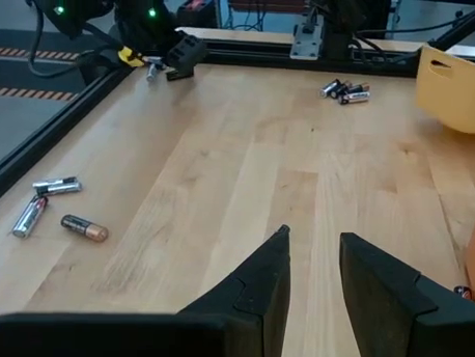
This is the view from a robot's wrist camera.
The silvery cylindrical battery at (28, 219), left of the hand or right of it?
Left
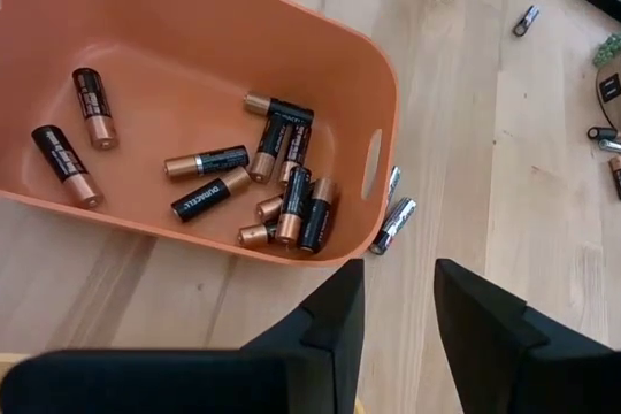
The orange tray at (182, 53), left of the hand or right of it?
Left
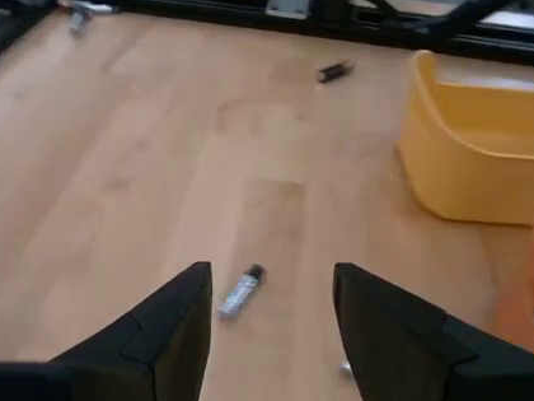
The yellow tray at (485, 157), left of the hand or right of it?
Right
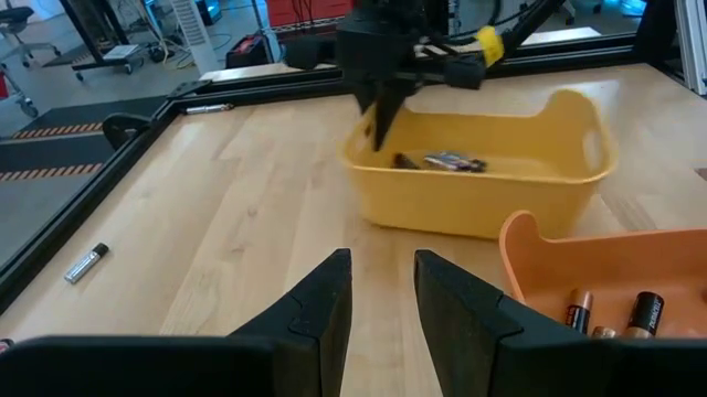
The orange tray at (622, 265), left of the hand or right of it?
Right
